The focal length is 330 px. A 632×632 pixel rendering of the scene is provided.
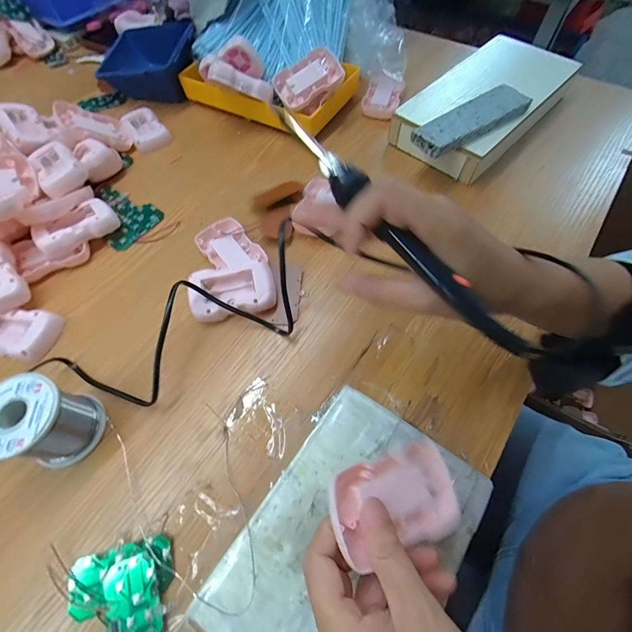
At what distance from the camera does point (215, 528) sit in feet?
0.83

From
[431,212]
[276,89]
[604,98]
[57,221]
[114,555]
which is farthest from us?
[604,98]

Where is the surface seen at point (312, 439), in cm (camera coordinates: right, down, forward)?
(-0.3, 10.5, 27.7)

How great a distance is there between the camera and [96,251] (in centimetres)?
39.2

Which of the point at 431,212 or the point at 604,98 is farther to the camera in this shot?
the point at 604,98

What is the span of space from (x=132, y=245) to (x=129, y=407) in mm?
201

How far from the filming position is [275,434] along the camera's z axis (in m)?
0.29

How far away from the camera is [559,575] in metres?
0.27

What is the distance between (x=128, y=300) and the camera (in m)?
0.36

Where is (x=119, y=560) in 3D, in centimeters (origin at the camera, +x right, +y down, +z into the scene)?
(-14.6, 18.2, 24.3)

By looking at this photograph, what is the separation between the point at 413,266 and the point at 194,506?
24.9cm

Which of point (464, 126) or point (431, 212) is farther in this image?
point (464, 126)

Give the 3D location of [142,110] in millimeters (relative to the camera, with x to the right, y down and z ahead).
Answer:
(-259, -308, 489)

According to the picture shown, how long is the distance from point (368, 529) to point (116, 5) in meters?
0.90

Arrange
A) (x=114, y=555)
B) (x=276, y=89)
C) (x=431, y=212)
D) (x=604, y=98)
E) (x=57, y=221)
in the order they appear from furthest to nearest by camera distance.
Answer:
(x=604, y=98) → (x=276, y=89) → (x=57, y=221) → (x=114, y=555) → (x=431, y=212)

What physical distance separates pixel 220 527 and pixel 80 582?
104 mm

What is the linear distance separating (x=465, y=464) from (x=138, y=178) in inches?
20.21

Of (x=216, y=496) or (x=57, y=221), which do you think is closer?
(x=216, y=496)

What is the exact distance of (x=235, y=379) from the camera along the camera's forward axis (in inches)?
12.36

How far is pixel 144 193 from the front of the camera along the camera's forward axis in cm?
43.2

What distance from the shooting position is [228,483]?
269mm

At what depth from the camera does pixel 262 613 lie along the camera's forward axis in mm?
225

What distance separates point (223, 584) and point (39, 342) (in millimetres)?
281
